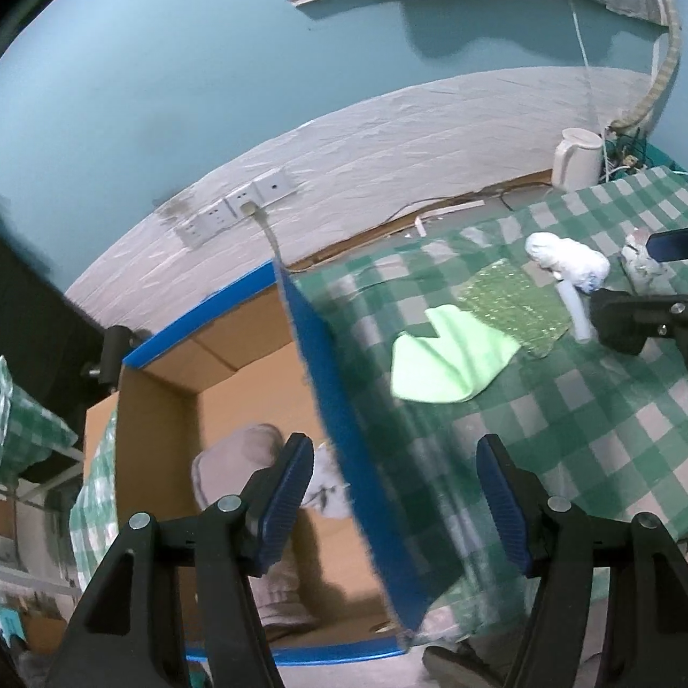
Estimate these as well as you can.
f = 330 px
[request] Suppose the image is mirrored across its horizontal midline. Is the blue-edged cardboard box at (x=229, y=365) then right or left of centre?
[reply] Left
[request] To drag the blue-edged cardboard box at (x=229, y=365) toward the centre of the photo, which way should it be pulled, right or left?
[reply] Right
